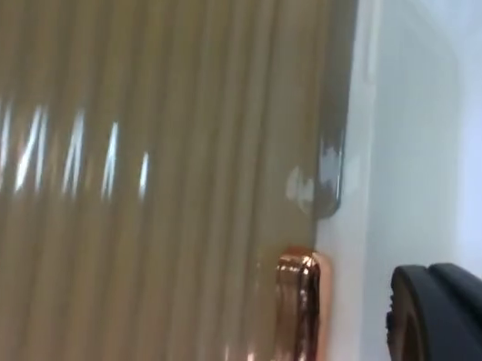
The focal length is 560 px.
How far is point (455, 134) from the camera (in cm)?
26.5
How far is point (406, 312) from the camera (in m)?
0.12
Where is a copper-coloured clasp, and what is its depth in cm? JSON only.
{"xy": [301, 306], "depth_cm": 16.2}
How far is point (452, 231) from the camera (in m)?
0.26
